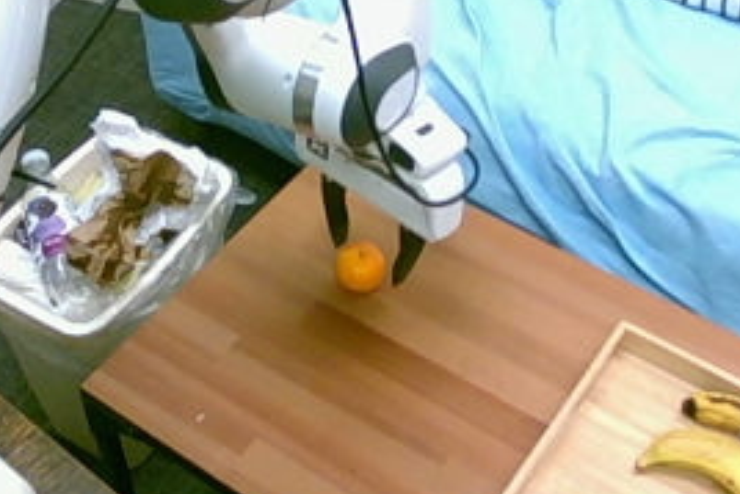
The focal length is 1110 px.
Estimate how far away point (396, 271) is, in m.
1.155
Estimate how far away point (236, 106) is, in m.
0.957
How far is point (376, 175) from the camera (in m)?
1.089
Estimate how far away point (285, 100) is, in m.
0.929
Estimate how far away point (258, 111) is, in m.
0.950
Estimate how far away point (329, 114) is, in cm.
91.7
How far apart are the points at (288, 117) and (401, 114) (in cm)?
9.6
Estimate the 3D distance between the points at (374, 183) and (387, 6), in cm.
21.6
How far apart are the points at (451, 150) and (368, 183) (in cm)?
10.9
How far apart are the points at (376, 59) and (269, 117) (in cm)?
10.6
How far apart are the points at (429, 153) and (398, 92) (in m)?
0.115
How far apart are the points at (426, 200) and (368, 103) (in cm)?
17.0
